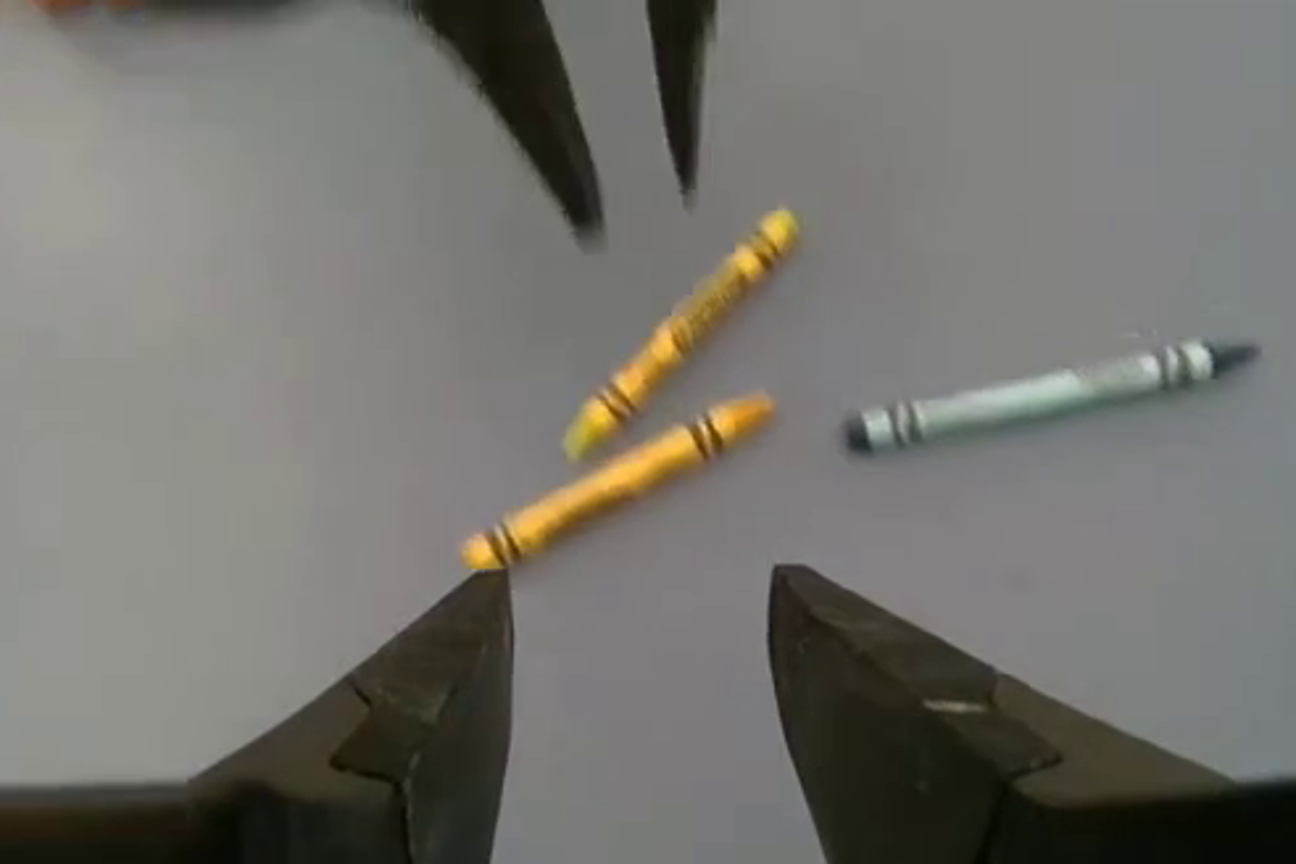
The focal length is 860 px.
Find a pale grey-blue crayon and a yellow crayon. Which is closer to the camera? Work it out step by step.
Pale grey-blue crayon: pixel (1026, 399), depth ≈ 20.3 cm
Yellow crayon: pixel (667, 457), depth ≈ 22.4 cm
Compare the depths: 20.3 < 22.4
Closer to the camera: pale grey-blue crayon
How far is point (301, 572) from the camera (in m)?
0.250
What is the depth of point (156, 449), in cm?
28.6
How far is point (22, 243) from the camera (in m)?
0.351
